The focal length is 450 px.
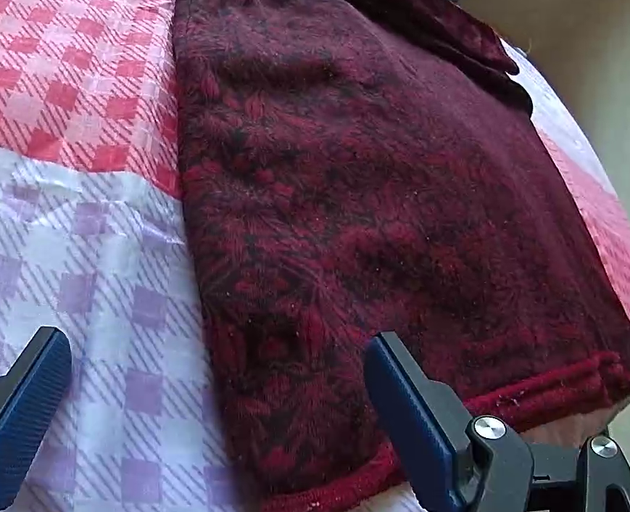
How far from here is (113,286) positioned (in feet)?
0.429

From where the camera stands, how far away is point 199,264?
0.470ft

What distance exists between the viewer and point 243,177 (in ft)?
0.548

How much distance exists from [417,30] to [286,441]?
1.327 feet

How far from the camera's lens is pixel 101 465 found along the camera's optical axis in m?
0.104

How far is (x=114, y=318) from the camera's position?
0.415 feet

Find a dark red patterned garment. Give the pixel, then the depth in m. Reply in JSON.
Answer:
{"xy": [344, 173], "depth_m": 0.202}

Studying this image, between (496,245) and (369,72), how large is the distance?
0.130 m

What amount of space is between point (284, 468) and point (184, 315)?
0.060 meters

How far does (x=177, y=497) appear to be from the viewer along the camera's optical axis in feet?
0.369

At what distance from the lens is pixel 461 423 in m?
0.080

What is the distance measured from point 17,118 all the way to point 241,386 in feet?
0.416

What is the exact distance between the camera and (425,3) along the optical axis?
1.366ft

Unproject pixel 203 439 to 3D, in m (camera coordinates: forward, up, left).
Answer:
(0.126, -0.057, 0.032)

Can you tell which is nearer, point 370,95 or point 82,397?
point 82,397

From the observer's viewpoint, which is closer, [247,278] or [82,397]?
[82,397]

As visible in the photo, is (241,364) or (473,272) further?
(473,272)

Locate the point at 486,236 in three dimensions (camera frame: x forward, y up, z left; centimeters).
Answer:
(24.6, 0.9, -10.0)
